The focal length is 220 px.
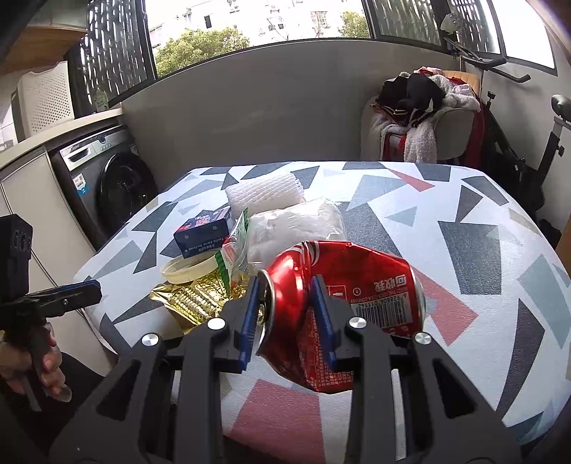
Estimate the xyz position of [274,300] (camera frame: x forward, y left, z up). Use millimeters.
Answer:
(102, 6, -35)

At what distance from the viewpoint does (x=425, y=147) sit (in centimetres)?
69.3

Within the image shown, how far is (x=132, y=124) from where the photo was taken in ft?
3.12

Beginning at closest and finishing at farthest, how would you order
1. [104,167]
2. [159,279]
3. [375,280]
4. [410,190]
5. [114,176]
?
[375,280] < [159,279] < [410,190] < [104,167] < [114,176]

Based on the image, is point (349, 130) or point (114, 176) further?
point (349, 130)

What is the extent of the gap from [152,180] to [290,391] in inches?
50.33

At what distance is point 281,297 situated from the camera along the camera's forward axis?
105 mm

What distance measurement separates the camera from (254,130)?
1.13m

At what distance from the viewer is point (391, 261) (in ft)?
0.40

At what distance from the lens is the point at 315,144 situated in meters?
1.22

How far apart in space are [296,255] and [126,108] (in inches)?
55.35

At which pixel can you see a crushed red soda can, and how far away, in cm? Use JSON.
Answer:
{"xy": [360, 282], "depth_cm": 12.6}

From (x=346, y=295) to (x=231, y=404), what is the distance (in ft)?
0.46

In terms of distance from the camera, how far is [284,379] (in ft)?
0.51

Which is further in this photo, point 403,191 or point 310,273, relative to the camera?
point 403,191

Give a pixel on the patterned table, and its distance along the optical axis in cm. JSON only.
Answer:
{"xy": [445, 214], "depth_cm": 28.6}

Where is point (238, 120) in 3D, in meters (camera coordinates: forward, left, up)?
(1.088, 0.260, 0.596)

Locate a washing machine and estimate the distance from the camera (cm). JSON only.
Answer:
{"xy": [107, 185], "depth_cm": 73.1}

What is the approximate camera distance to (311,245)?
5.45 inches

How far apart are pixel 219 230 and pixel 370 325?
0.24m
